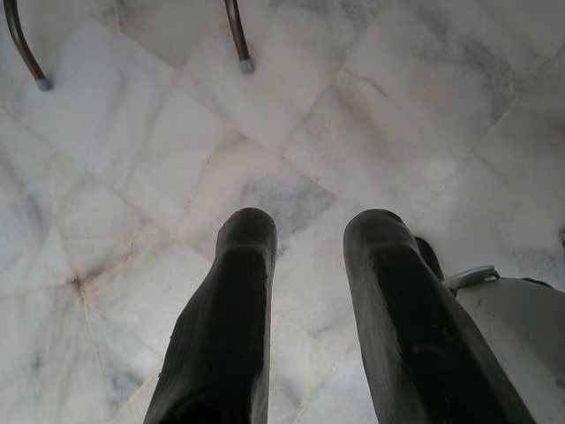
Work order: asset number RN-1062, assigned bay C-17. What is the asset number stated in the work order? RN-1062
I need to know: is the spot at [62, 138] nearer the camera than the spot at [335, 381] is? True or false? false
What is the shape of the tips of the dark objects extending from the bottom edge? Rounded
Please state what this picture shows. The picture shows two black gripper fingers above a pale, veined marble floor, with two slender brown legs at the top and part of a pale object at the lower right.
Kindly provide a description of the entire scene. The view looks down upon a floor of white and grey marble with visible joints and brownish stains. Two black gripper fingers extend upward from the bottom edge, and a pale object with a curved edge and a metallic-looking part is partly visible at the lower right. At the upper left, two thin brown legs with grey end caps rest on the floor.
